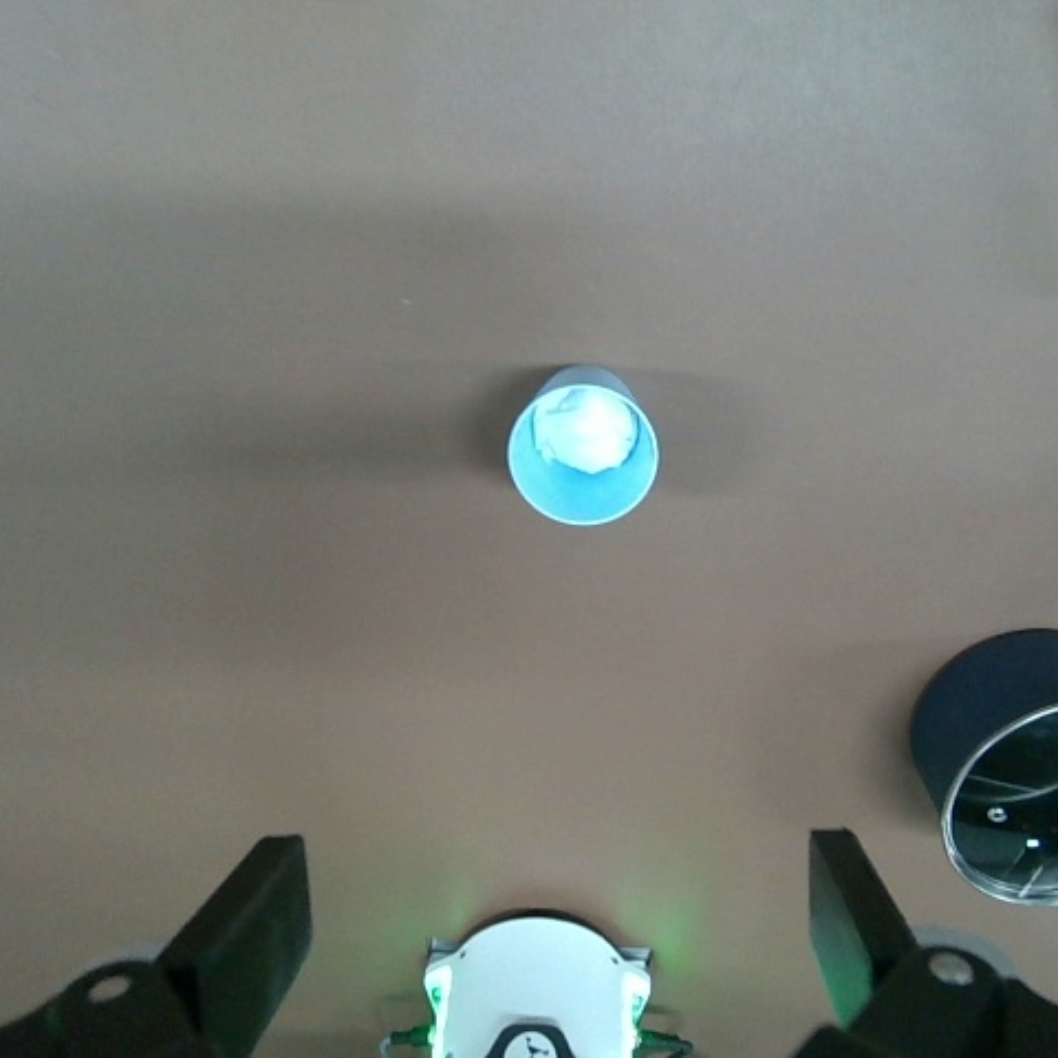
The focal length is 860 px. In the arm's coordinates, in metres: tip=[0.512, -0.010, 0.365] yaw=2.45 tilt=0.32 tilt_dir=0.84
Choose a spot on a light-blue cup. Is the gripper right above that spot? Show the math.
Light-blue cup: pixel (585, 417)
Going straight down, the gripper lands at: (598, 377)
Error right in the picture ≈ -0.008 m
Error up in the picture ≈ -0.022 m
Picture right, in the arm's axes = (cos(yaw), sin(yaw)) = (cos(2.45), sin(2.45)) = (-0.770, 0.638)
Picture up, in the arm's axes = (-sin(yaw), cos(yaw)) = (-0.638, -0.770)
Move = error right × picture right + error up × picture up = -0.008 × (-0.770, 0.638) + (-0.022) × (-0.638, -0.770) = (0.020, 0.012) m
Target = tip + move = (0.512, -0.010) + (0.020, 0.012) = (0.532, 0.002) m
Length of the move = √(0.020² + 0.012²) = 0.023 m
Lined up (within 0.02 m)? 0.023 ≥ 0.02, so no
